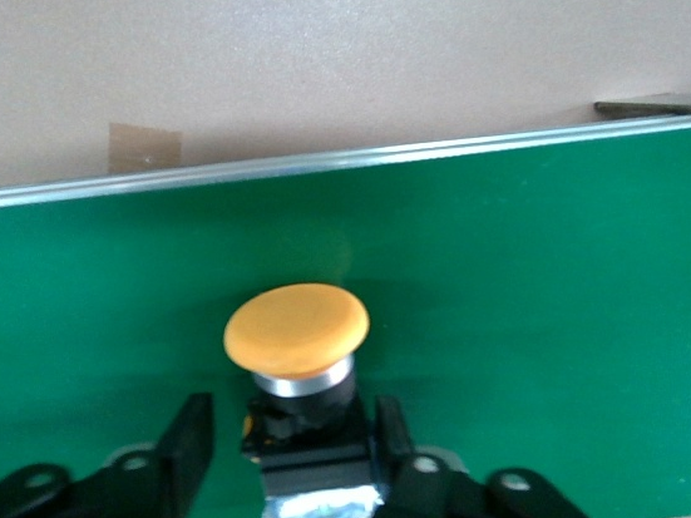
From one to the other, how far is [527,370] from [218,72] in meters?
0.158

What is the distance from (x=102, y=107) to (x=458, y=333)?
0.161 meters

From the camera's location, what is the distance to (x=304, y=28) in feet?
0.605

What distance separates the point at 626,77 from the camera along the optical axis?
0.660 ft

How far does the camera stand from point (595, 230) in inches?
5.79

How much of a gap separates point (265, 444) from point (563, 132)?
12.5 centimetres

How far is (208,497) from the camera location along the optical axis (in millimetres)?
168

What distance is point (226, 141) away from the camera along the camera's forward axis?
19.7 centimetres

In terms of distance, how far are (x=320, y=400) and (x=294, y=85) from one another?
12.4 cm

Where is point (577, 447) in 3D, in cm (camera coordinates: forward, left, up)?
(17.4, -8.2, -6.6)

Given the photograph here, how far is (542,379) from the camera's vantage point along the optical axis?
164 mm

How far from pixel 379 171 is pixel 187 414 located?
90 millimetres

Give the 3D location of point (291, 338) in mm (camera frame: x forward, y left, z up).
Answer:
(128, 14, -21)

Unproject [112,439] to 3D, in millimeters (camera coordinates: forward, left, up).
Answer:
(158, 77, -59)

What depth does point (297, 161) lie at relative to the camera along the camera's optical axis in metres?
0.143

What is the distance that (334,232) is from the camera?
5.52 inches

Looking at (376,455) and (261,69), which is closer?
(376,455)

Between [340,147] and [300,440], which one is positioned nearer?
[300,440]

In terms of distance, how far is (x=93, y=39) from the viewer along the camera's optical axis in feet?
0.588

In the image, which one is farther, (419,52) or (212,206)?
(419,52)
